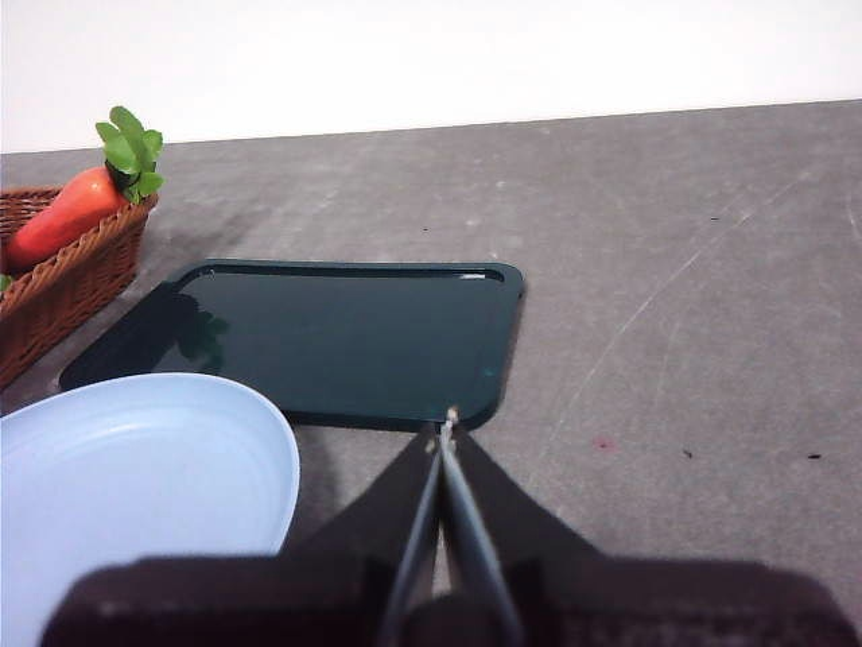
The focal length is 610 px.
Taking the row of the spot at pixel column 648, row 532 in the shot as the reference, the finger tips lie above it.
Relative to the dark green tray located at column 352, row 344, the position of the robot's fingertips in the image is lower.
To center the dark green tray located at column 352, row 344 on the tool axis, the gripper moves 6 centimeters to the left and 8 centimeters down.
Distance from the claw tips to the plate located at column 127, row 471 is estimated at 25 centimeters.
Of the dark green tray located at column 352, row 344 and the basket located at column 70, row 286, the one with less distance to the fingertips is the dark green tray.
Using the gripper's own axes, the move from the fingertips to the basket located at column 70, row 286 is 24 centimeters to the left, 5 centimeters down and 28 centimeters forward.
